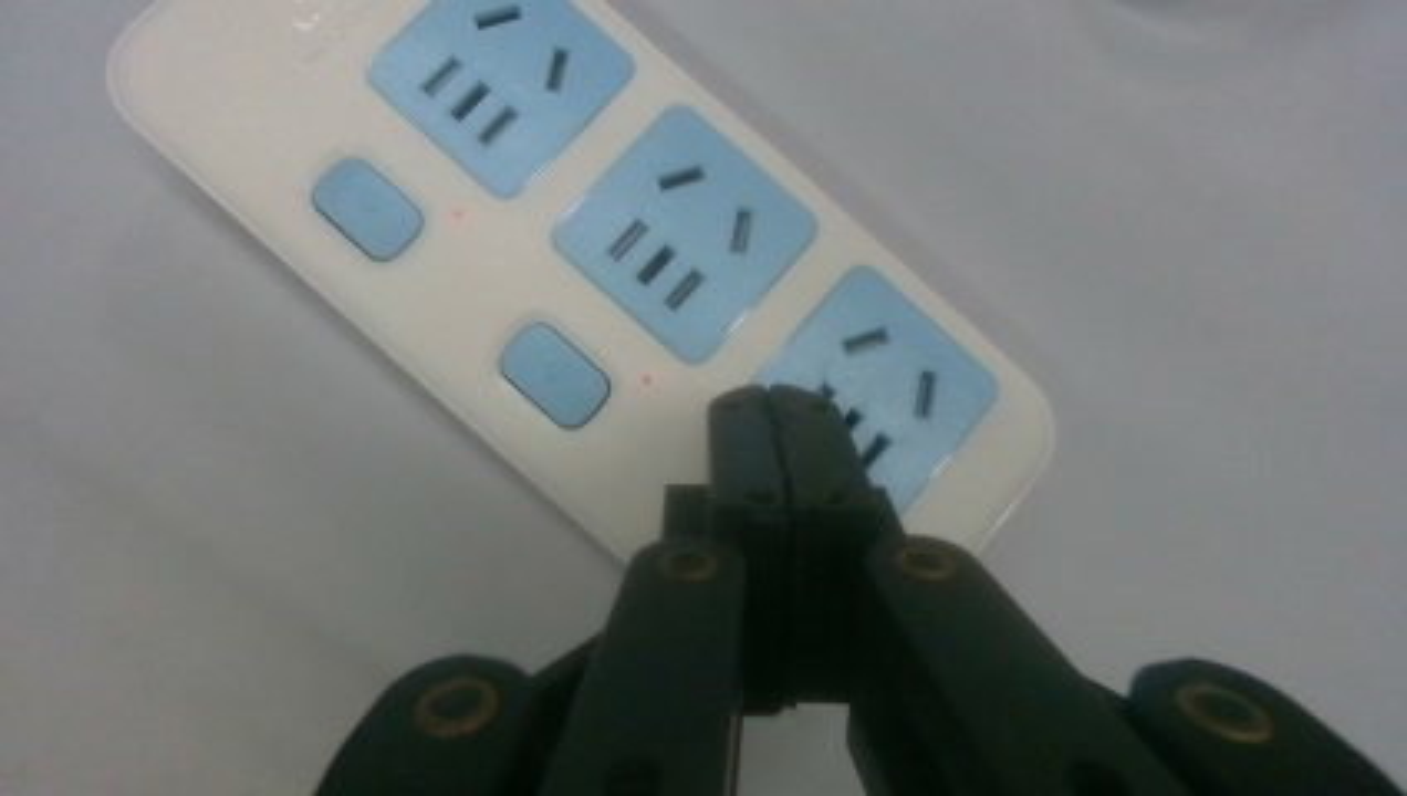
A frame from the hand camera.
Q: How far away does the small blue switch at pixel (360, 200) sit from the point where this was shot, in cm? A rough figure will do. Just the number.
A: 12
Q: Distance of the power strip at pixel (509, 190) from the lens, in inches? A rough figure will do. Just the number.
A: 5
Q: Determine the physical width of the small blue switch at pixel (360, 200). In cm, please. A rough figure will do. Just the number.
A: 1
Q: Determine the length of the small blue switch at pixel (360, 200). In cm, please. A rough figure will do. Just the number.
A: 2
